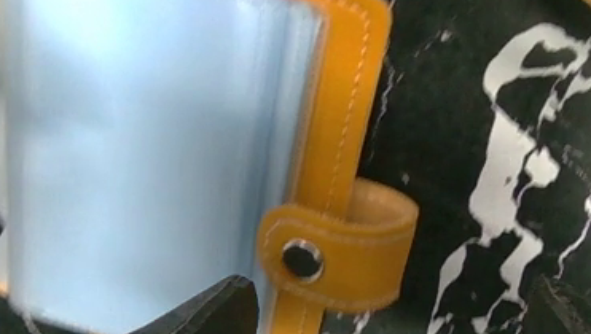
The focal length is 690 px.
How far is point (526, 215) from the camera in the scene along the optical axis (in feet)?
0.500

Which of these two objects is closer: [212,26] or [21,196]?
[212,26]

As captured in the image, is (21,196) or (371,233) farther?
(21,196)

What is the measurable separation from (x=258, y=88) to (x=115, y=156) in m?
0.039

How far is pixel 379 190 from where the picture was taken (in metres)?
0.157

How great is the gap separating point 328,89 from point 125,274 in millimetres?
71

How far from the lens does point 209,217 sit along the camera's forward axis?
165mm

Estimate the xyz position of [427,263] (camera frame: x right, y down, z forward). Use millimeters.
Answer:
(32, 23, 164)

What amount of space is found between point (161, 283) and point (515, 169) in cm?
9.0

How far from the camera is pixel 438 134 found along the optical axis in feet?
0.498

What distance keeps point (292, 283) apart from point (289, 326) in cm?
2.3

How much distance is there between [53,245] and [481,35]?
0.376 feet

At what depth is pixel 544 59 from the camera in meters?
0.139

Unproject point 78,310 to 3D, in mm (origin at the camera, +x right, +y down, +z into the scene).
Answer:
(-54, 37, 186)

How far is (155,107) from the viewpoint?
0.160 meters

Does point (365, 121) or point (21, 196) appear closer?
point (365, 121)

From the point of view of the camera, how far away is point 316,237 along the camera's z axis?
0.147 metres

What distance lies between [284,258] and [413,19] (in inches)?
2.30

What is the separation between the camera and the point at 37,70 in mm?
166

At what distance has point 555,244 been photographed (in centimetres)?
15.3

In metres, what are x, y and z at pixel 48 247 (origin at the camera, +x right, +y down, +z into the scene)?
(-0.059, 0.020, 0.182)
